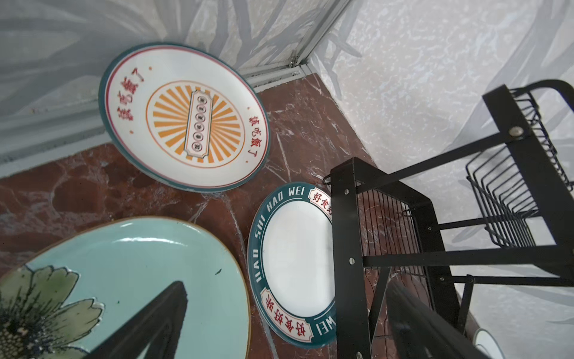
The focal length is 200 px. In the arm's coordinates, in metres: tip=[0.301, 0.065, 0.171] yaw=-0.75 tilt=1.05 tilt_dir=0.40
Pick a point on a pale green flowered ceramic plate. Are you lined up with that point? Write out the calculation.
Pale green flowered ceramic plate: at (76, 292)
Spot straight below the gripper: (199, 287)
Offset right in the image ≈ -0.094 m
Offset up in the image ≈ -0.003 m
Image right, in the arm's axes = (cos(yaw), sin(yaw)) = (cos(-0.75), sin(-0.75)) = (0.732, -0.682)
Image up, in the arm's axes = (-sin(yaw), cos(yaw)) = (0.682, 0.732)
Move = offset right × image right + offset up × image up = -0.094 × (0.732, -0.682) + (-0.003) × (0.682, 0.732) = (-0.071, 0.062) m
Target = tip + move = (0.301, 0.065) + (-0.071, 0.062) = (0.230, 0.127) m
Distance to move = √((-0.071)² + 0.062²) = 0.094 m
Lined up (within 0.02 m)? 0.094 ≥ 0.02, so no
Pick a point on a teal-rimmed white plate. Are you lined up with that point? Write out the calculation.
Teal-rimmed white plate: at (184, 116)
Spot straight below the gripper: (199, 287)
Offset right in the image ≈ -0.053 m
Offset up in the image ≈ 0.189 m
Image right, in the arm's axes = (cos(yaw), sin(yaw)) = (cos(-0.75), sin(-0.75)) = (0.732, -0.682)
Image up, in the arm's axes = (-sin(yaw), cos(yaw)) = (0.682, 0.732)
Move = offset right × image right + offset up × image up = -0.053 × (0.732, -0.682) + 0.189 × (0.682, 0.732) = (0.090, 0.174) m
Target = tip + move = (0.301, 0.065) + (0.090, 0.174) = (0.391, 0.239) m
Distance to move = √(0.090² + 0.174²) = 0.196 m
Lined up (within 0.02 m)? 0.196 ≥ 0.02, so no
